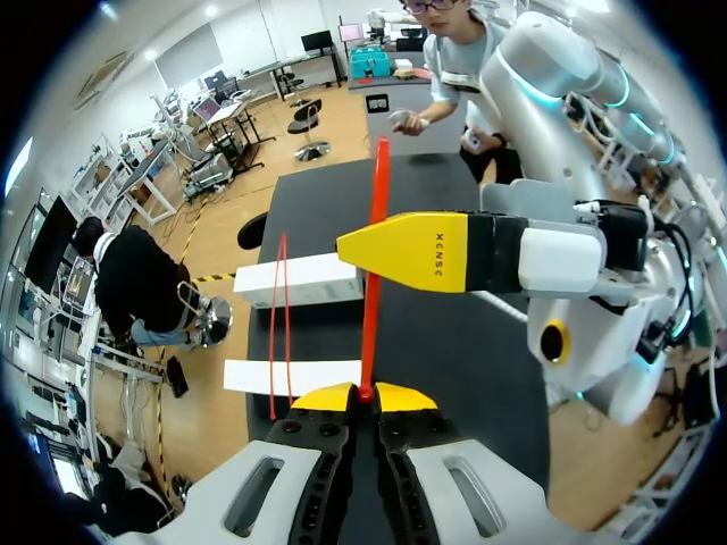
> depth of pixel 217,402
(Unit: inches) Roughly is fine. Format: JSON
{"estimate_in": 47}
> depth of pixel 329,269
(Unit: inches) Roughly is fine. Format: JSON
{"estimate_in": 18}
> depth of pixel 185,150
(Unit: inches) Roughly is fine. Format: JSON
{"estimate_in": 70}
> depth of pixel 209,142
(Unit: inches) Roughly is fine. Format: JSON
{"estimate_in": 114}
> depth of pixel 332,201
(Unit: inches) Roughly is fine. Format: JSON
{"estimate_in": 28}
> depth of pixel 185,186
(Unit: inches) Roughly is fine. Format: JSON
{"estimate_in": 84}
